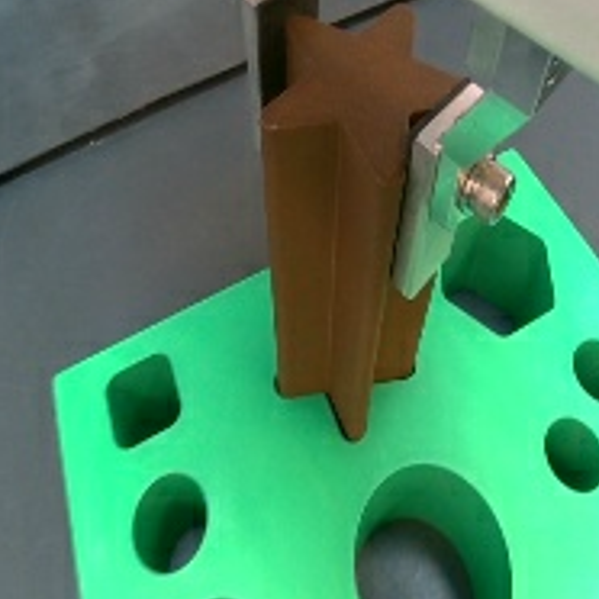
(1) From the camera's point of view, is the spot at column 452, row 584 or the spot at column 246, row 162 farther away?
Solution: spot at column 246, row 162
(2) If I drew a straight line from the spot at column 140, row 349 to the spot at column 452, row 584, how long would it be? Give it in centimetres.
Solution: 14.9
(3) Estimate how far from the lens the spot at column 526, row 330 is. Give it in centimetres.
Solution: 20.6
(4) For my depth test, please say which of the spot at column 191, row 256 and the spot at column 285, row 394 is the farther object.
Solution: spot at column 191, row 256
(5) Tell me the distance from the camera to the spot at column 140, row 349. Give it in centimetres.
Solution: 21.0
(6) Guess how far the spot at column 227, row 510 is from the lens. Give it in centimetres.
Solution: 18.0
